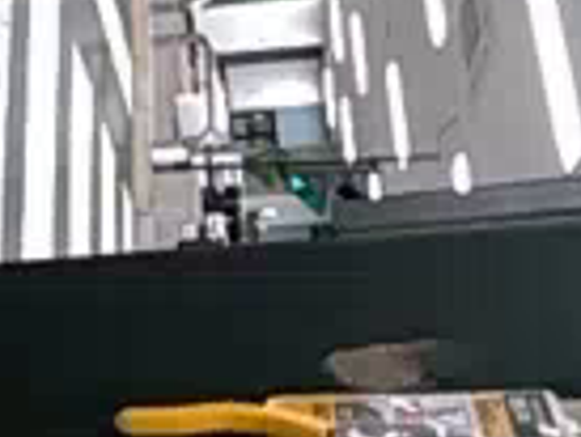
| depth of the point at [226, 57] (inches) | 204 |
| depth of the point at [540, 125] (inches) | 151 |
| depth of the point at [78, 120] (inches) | 156 |
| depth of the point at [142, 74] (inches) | 175 |
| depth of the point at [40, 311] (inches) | 21 |
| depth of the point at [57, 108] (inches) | 144 |
